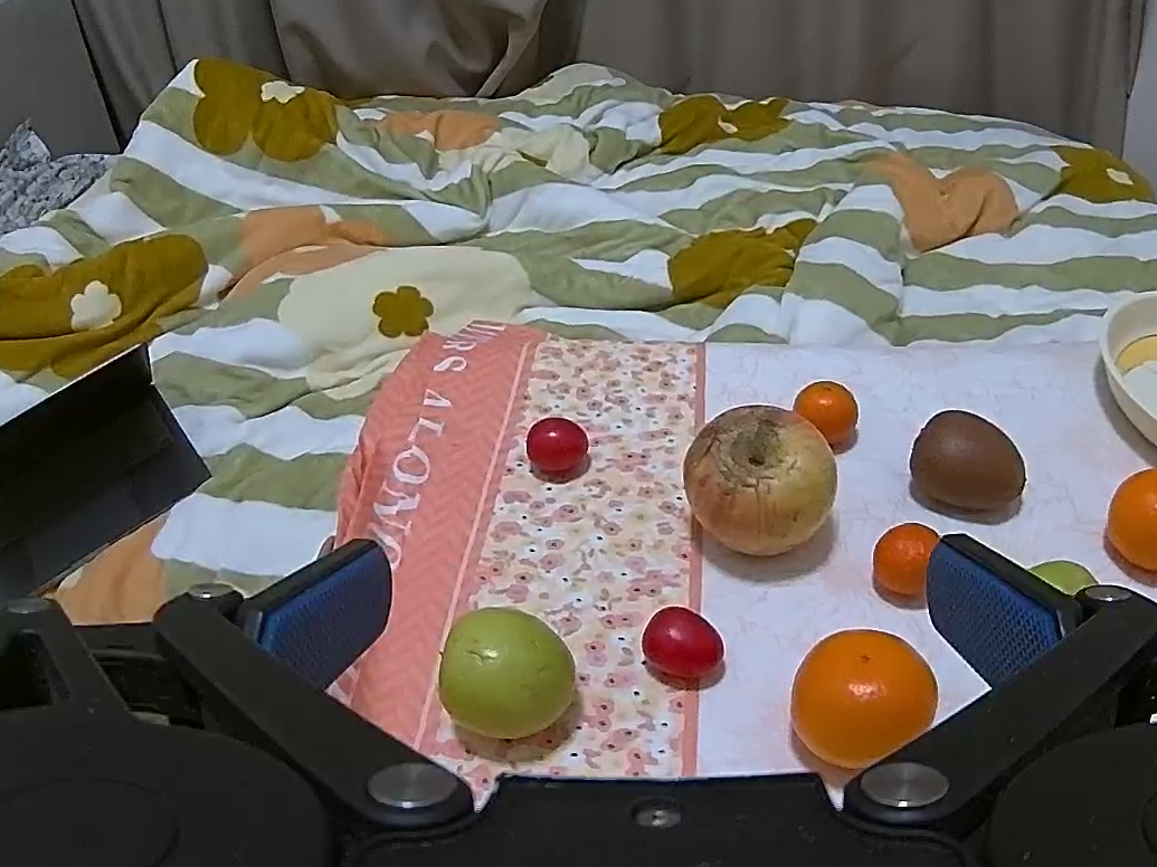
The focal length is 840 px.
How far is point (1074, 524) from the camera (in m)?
0.41
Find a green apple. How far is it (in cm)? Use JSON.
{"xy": [508, 669], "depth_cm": 29.8}
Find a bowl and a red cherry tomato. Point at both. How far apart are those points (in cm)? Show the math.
Bowl: pixel (1148, 316), depth ≈ 53.1 cm
Red cherry tomato: pixel (682, 644), depth ≈ 33.5 cm
Offset in the image plane ≈ 37.6 cm
Depth offset = 53.1 - 33.5 = 19.6 cm
Distance = √(offset in the image plane² + depth offset²) = √(37.6² + 19.6²) = 42.4 cm
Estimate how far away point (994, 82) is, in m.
1.58
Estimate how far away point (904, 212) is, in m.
1.03
